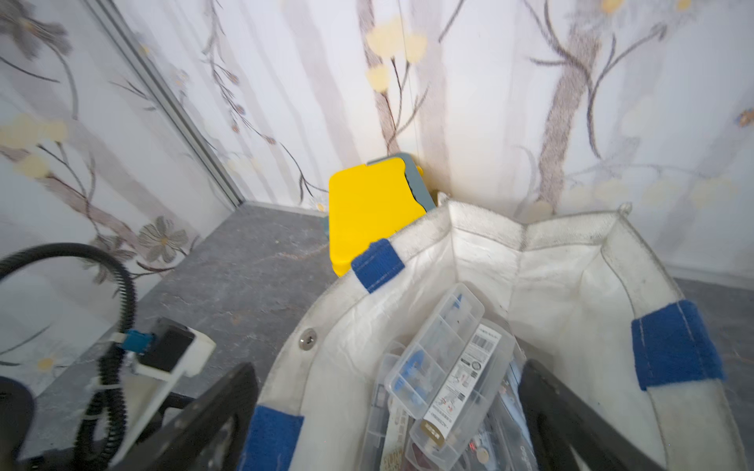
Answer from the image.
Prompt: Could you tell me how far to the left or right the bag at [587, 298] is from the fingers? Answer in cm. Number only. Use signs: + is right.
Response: 16.6

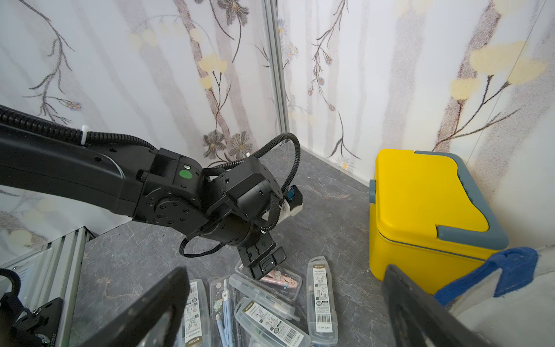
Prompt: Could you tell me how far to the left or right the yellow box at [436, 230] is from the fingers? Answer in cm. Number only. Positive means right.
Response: 22.1

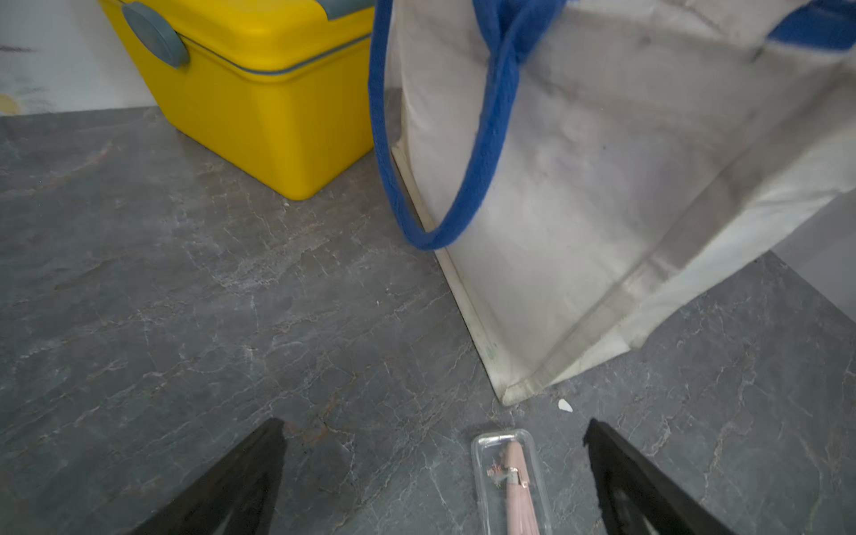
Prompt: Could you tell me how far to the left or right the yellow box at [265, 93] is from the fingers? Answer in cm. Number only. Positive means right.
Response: -12.8

